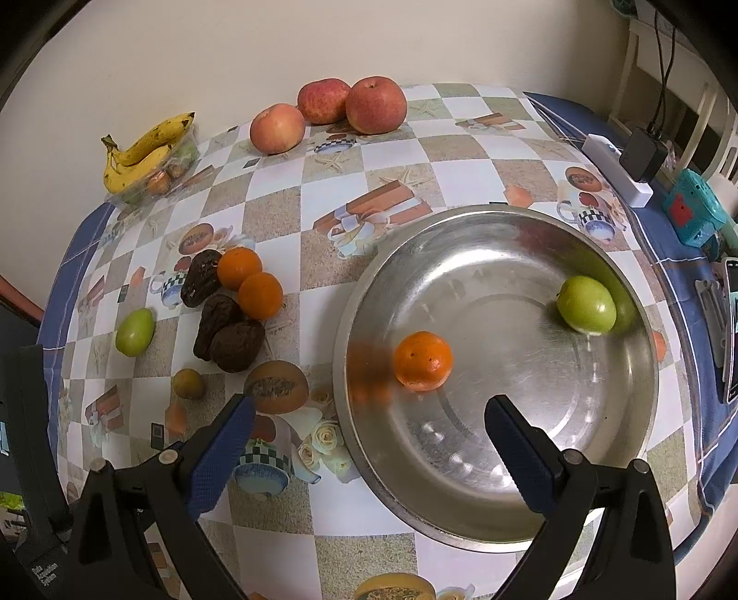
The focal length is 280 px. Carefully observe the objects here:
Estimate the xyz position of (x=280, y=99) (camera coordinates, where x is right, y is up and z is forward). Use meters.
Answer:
(-0.146, 0.365, 0.353)

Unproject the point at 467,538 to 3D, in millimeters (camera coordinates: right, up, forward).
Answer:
(53, -117, 109)

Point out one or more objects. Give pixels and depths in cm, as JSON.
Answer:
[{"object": "green fruit", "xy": [586, 304], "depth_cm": 14.8}, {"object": "steel bowl", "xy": [461, 521], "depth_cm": 12.1}]

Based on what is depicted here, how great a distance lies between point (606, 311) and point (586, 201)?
0.493 feet

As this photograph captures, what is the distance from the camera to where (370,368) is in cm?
17.5

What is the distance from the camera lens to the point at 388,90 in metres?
0.25

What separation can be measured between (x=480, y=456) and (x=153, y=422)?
0.885 feet

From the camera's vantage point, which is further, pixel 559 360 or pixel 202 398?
pixel 202 398

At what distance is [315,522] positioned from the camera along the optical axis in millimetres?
149

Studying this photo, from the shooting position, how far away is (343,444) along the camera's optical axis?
170 millimetres

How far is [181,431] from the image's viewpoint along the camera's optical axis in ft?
0.61

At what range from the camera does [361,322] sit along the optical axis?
17.4 centimetres

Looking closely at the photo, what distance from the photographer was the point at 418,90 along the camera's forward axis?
0.33 m

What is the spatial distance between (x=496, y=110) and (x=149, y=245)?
0.52 m

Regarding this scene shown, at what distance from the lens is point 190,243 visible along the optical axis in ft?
0.88

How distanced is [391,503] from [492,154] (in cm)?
31.8

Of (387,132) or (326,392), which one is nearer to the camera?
(326,392)

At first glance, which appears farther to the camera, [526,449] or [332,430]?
[332,430]
